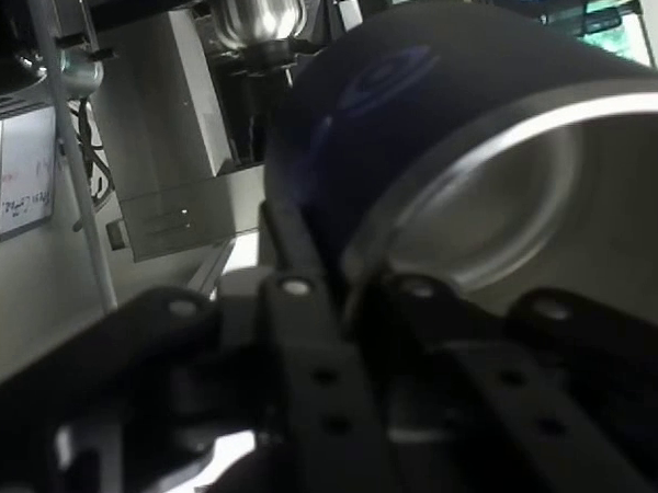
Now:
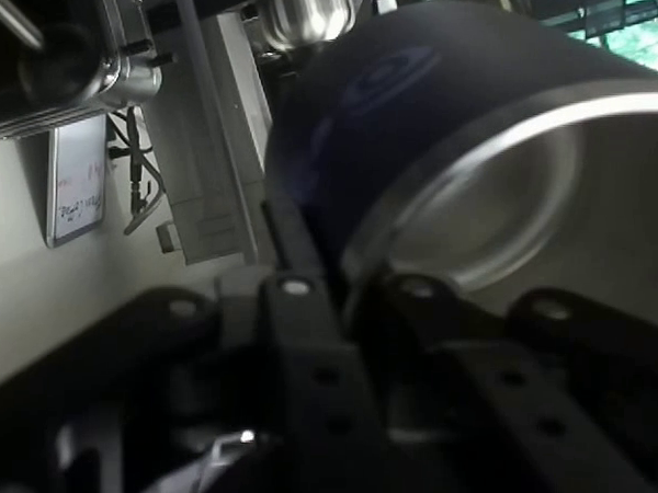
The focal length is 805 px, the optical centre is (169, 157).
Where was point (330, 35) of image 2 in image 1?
[281, 34]
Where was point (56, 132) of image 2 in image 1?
[0, 125]
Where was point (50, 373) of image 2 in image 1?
on the gripper
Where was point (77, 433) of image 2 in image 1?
on the gripper
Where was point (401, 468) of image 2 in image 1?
on the gripper
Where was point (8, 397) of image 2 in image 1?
on the gripper
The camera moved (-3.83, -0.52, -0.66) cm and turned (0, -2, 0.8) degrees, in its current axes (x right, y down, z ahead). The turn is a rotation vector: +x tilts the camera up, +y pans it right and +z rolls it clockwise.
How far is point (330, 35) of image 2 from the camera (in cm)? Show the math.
In image 1: (281, 34)
Lens distortion: small
Corrected for the turn = (281, 34) rotated by (0, 2, -0.8) degrees = (308, 32)
Parallax in x = 308 - 330 = -22 px
Pixels from centre = 308 - 169 = 139 px
Depth = (focal length * move right - pixels from centre * move ahead) / parallax = (805 * (-3.83) - 139 * (-0.66)) / (-22) = (-3083.15 - (-91.74)) / (-22) = -2991.41 / (-22) = 136.0 cm
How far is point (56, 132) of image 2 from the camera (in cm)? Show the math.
In image 1: (0, 125)
Lens distortion: small
Corrected for the turn = (0, 125) rotated by (0, 2, -0.8) degrees = (29, 127)
Parallax in x = 29 - 56 = -27 px
Pixels from centre = 29 - 169 = -140 px
Depth = (focal length * move right - pixels from centre * move ahead) / parallax = (805 * (-3.83) - (-140) * (-0.66)) / (-27) = (-3083.15 - 92.4) / (-27) = -3175.55 / (-27) = 117.6 cm
